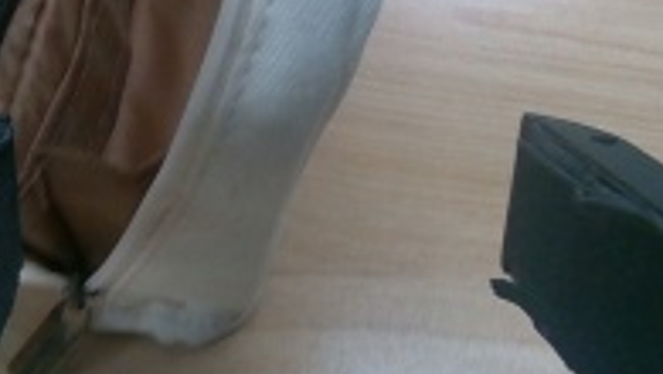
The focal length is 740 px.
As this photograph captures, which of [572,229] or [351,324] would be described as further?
[351,324]

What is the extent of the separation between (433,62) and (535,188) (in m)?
0.130

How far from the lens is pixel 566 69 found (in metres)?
0.223

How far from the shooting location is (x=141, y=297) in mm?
149

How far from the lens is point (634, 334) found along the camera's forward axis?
3.26 inches

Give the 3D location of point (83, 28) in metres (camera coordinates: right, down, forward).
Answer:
(-0.061, -0.039, 0.174)

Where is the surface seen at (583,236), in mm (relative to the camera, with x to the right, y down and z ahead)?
(27, 5, 89)

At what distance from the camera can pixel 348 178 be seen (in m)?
0.196

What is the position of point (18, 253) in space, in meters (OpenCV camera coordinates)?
(-0.041, 0.009, 0.093)

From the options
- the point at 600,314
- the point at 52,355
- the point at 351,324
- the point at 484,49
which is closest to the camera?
the point at 600,314

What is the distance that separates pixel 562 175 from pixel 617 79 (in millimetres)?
144

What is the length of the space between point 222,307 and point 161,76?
0.076 m

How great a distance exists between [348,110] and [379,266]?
0.048 metres

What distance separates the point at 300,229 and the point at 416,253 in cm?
2.8

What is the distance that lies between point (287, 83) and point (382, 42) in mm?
128

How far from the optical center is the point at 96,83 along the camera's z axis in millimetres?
177

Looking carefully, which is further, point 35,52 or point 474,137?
point 474,137

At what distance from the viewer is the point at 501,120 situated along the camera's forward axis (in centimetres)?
21.1

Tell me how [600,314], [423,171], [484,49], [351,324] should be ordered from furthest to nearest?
1. [484,49]
2. [423,171]
3. [351,324]
4. [600,314]

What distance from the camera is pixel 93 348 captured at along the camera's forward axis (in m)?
0.165

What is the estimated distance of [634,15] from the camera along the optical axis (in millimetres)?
237

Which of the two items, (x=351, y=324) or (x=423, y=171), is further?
(x=423, y=171)

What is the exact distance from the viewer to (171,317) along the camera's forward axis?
159mm
